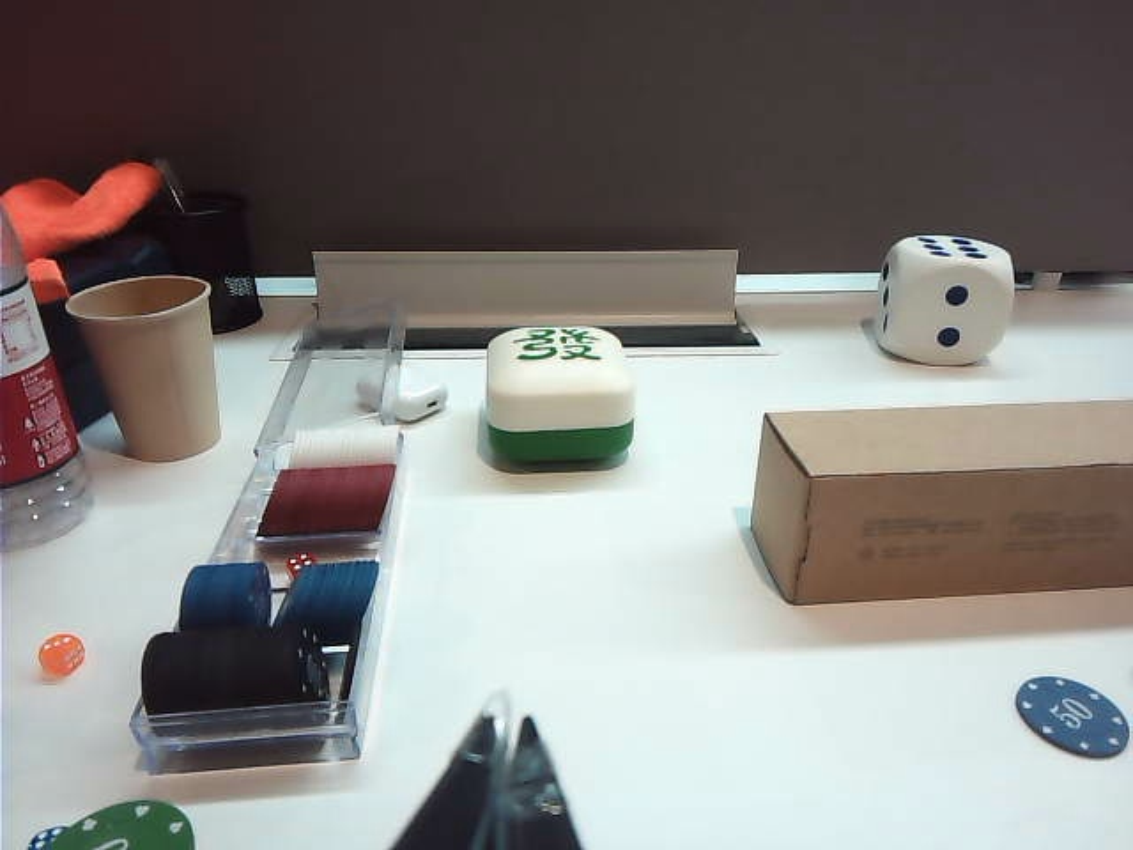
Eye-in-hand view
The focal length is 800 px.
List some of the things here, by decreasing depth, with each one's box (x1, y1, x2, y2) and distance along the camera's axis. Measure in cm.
large white die: [875, 236, 1014, 365]; 59.1 cm
clear plastic chip tray: [129, 308, 404, 774]; 56.0 cm
white earbud: [358, 365, 448, 421]; 51.5 cm
brown paper cup: [66, 276, 220, 460]; 43.5 cm
plastic bottle: [0, 207, 92, 551]; 39.4 cm
brown cardboard box: [751, 402, 1133, 604]; 35.0 cm
orange die: [39, 632, 85, 676]; 31.9 cm
blue poker chip: [1016, 676, 1129, 758]; 30.7 cm

